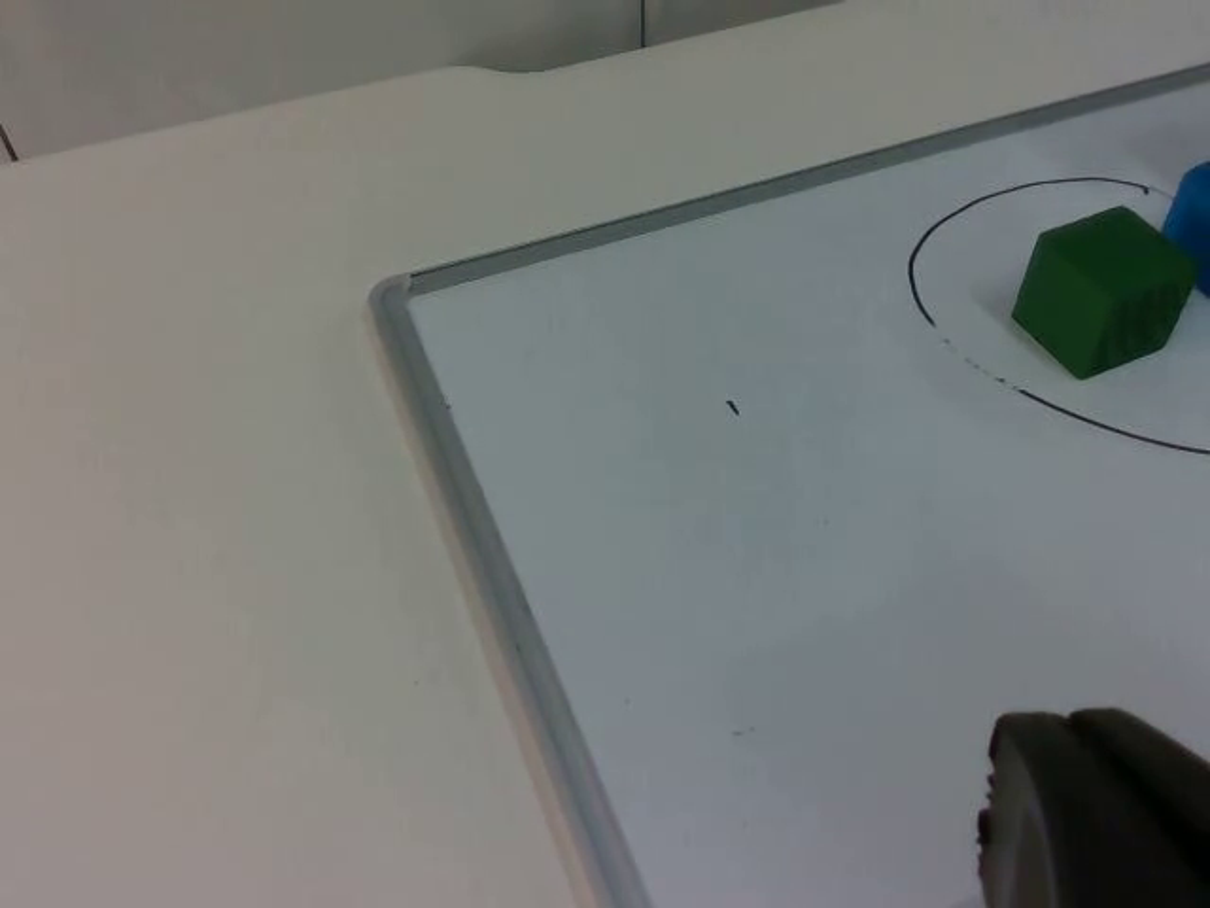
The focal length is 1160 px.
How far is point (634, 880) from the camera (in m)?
0.381
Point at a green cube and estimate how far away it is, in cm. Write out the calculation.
Pixel: (1108, 292)
Opposite edges: (1036, 242), (1167, 341)
Apparent span = sqrt((1167 - 1036)**2 + (341 - 242)**2) = 164 px
Real span ~ 7.8 cm
Distance = focal length * real span / apparent span = 1160 * 7.8 / 164 = 55.2 cm
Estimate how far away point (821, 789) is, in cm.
40.1
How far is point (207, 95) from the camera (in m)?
0.714
